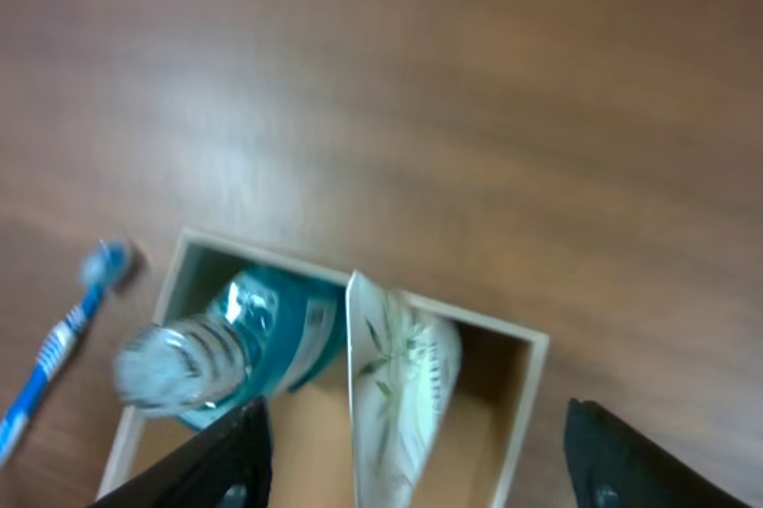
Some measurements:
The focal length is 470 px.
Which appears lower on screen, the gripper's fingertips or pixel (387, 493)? Pixel (387, 493)
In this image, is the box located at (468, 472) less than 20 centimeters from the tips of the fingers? Nope
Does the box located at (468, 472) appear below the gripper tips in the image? Yep
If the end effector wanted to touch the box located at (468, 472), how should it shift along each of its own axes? Right 2.4 centimeters, down 19.5 centimeters, forward 14.9 centimeters
